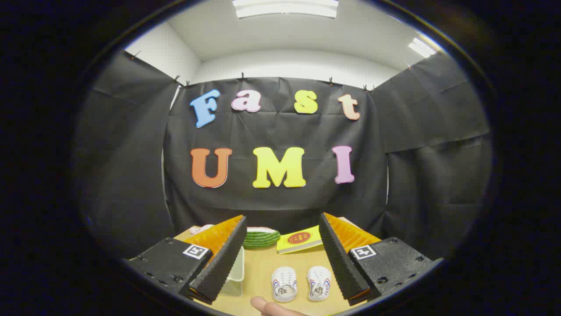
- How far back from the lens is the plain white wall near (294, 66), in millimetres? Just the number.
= 1292
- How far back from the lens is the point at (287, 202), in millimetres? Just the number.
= 983
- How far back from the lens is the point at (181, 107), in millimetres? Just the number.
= 1036
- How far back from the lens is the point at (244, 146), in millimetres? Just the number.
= 1036
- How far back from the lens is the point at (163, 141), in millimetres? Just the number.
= 889
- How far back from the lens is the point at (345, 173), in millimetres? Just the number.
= 1044
